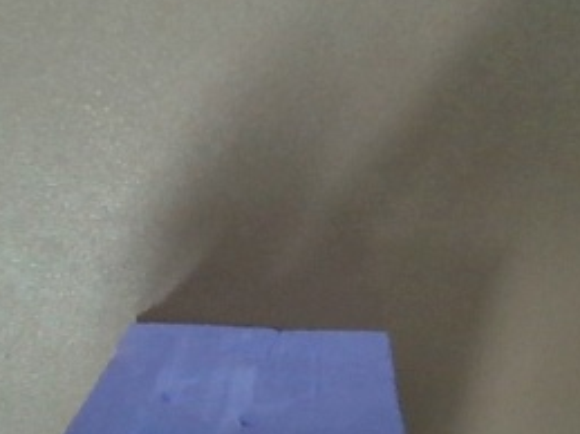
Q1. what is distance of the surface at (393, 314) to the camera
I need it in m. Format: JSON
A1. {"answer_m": 0.206}

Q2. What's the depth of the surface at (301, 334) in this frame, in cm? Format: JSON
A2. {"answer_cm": 20.5}

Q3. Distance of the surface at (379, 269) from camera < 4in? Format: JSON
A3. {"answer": false}

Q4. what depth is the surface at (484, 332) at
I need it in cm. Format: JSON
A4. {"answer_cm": 20.6}

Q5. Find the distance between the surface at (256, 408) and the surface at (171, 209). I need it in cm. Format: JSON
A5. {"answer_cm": 5.7}

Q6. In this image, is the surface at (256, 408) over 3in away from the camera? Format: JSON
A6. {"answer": true}

